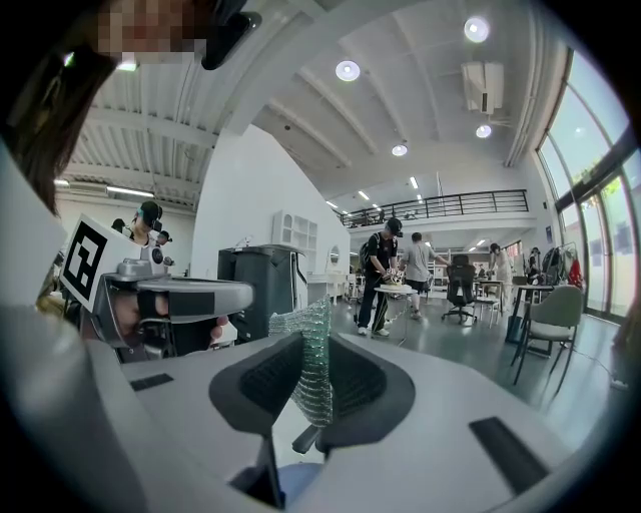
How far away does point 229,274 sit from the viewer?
155.1cm

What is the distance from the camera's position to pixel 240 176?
2.05 m

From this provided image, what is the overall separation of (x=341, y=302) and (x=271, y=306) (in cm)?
279.9

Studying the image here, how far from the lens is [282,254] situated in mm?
1280

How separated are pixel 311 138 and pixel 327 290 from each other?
5.52 m

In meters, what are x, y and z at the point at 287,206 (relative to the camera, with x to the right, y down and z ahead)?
(-0.602, -1.051, 2.867)

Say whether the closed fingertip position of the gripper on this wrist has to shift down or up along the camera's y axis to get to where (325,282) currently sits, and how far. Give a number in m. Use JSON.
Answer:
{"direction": "down", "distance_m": 0.374}

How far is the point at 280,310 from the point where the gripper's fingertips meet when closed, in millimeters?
1240

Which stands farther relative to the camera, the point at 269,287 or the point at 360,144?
the point at 360,144

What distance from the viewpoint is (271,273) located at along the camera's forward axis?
119.3 cm

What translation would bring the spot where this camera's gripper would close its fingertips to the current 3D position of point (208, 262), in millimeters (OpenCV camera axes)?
(-1010, -32, 1116)

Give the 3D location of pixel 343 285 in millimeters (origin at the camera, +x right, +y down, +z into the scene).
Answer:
(660, 676, 3940)

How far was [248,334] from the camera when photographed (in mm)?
1162

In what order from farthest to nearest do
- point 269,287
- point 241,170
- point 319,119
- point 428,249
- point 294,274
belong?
point 319,119, point 428,249, point 241,170, point 294,274, point 269,287

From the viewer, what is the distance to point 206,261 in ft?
3.96

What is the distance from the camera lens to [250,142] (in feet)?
7.13

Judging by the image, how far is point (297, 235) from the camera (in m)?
2.82

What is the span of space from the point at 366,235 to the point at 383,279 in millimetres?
4486

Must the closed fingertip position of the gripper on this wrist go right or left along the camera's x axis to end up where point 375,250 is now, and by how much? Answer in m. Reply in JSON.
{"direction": "right", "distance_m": 0.704}

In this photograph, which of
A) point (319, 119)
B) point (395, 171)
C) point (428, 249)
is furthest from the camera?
point (395, 171)

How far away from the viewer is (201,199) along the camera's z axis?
1151 mm

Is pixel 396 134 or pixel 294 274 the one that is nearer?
pixel 294 274

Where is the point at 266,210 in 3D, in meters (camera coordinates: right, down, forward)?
(-0.901, -0.859, 2.500)

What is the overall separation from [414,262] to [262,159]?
3383mm

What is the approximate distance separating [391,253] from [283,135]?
5.78 m

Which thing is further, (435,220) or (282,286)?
(435,220)

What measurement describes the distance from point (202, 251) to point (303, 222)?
203.1cm
